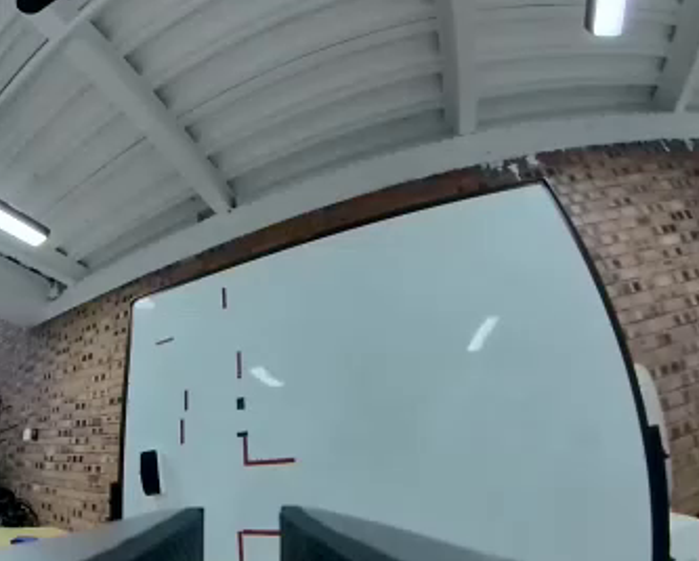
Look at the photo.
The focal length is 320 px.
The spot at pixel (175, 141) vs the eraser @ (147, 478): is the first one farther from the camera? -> yes
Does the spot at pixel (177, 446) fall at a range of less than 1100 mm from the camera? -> yes
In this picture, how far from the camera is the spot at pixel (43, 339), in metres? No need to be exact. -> 1.88 m
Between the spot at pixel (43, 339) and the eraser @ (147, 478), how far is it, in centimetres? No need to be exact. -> 254 cm
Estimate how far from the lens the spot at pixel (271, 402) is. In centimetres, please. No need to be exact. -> 63 cm
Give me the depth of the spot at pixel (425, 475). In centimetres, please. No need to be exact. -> 52 cm
